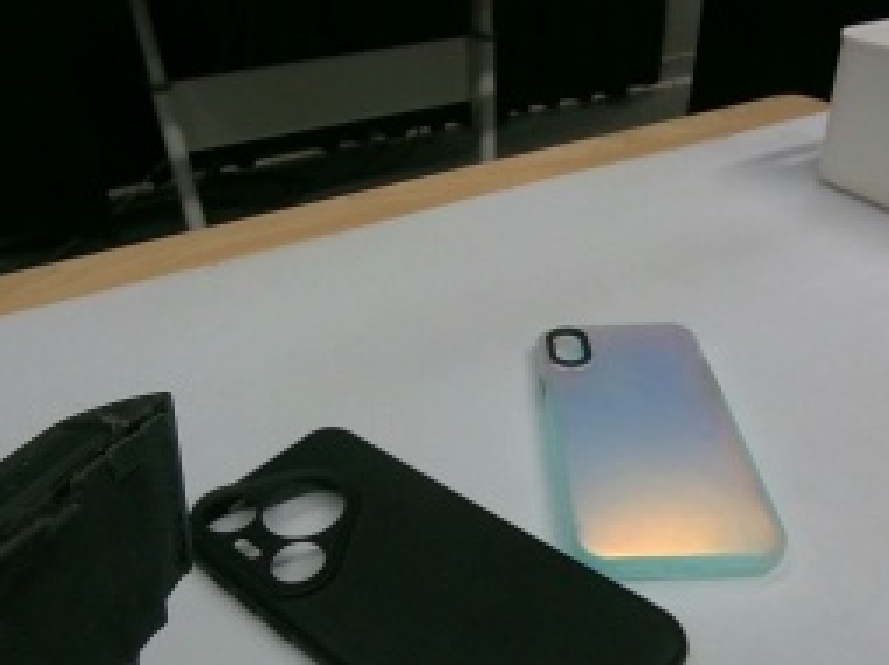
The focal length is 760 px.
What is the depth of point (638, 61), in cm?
257.8
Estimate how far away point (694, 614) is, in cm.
24.2
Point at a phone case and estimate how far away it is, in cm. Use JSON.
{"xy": [663, 498], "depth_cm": 26.9}
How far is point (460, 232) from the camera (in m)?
0.457
